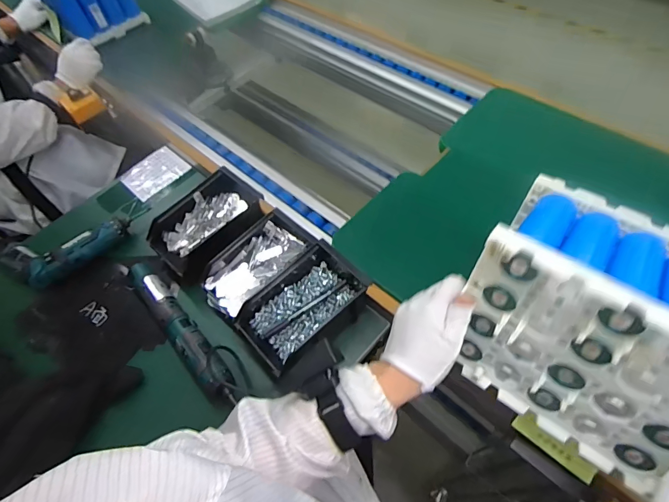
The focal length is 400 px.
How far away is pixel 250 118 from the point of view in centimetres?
119.5

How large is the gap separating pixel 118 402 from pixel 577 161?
32.65 inches

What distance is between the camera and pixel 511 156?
0.72 meters

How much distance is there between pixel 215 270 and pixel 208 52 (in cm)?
72.8

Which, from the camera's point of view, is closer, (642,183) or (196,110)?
(642,183)

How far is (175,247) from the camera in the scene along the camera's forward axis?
63.9cm

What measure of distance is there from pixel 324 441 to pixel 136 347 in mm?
353

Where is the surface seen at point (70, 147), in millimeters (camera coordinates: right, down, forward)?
(-632, -247, 948)

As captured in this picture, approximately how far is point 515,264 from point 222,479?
28.9 centimetres

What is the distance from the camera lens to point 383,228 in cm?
67.0

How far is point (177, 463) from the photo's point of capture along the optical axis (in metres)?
0.26

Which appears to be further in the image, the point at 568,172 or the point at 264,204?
the point at 568,172

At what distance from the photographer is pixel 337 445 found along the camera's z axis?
39.8cm

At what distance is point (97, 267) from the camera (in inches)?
26.26

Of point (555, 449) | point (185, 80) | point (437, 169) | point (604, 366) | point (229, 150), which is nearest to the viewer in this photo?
point (604, 366)

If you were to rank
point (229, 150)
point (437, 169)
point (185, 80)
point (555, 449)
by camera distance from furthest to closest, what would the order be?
point (185, 80) > point (229, 150) > point (437, 169) > point (555, 449)

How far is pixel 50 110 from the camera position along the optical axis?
90.4 centimetres

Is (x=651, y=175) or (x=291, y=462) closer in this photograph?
(x=291, y=462)

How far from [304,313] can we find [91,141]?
782 millimetres

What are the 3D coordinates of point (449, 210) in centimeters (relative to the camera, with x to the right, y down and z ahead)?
(20.7, -7.2, 71.0)

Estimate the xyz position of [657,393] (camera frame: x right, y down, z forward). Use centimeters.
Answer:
(26.8, 11.8, 32.9)

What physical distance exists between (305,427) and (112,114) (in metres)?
0.92

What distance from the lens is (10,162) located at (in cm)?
86.2
